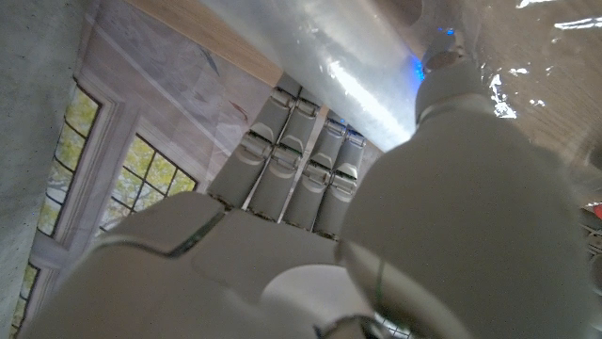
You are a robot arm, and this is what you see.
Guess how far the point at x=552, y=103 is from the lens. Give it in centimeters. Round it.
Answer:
It's 21 centimetres away.
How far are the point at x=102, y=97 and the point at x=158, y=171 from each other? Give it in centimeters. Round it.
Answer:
I get 18 centimetres.
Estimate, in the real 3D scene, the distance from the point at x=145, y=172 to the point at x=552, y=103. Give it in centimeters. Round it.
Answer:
About 68 centimetres, straight-line.
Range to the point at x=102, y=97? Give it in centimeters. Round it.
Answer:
45 centimetres, roughly.
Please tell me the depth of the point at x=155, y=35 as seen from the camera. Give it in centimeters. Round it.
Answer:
The point at x=155, y=35 sits about 46 centimetres away.
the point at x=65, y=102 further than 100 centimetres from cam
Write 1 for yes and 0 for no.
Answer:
0
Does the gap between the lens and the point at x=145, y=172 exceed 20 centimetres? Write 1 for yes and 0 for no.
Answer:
1
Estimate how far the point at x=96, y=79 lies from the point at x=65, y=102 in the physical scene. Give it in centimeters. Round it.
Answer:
approx 8 centimetres
